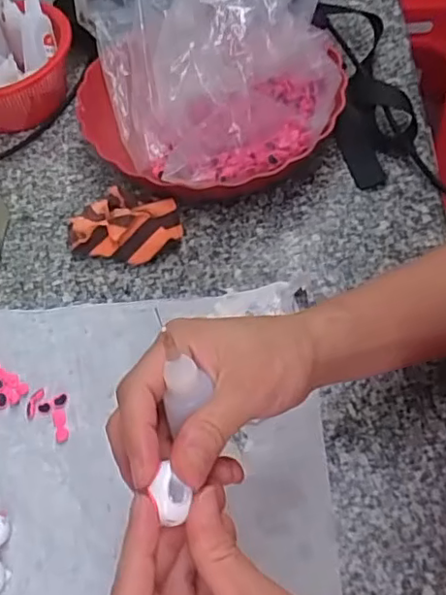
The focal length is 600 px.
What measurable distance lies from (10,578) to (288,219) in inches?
13.92

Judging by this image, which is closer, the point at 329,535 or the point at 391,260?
the point at 329,535

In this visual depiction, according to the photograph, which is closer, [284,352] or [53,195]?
[284,352]

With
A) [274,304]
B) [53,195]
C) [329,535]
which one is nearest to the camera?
[329,535]

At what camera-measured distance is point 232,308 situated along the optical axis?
1.609 feet

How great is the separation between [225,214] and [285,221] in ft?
0.178

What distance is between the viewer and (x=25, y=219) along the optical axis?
0.552 m

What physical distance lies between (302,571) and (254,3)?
418mm

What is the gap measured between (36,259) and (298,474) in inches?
11.40

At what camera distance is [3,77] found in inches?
21.82

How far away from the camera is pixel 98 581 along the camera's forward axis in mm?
384

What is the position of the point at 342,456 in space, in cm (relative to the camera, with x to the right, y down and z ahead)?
(8.1, 10.9, 42.4)

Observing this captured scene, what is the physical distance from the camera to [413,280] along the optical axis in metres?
0.368

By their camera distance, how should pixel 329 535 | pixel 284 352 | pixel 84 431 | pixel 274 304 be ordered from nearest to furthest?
pixel 284 352
pixel 329 535
pixel 84 431
pixel 274 304

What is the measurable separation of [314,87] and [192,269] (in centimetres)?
20.9

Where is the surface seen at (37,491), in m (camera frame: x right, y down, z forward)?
(-0.133, 0.139, 0.419)

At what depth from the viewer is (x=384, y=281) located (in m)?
0.369

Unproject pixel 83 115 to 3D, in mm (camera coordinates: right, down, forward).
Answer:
(-133, -172, 552)

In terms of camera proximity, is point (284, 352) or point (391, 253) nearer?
point (284, 352)

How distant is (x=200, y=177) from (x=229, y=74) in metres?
0.090

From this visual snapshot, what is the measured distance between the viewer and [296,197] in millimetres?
546

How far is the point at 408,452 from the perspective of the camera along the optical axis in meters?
0.424

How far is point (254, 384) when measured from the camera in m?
0.274
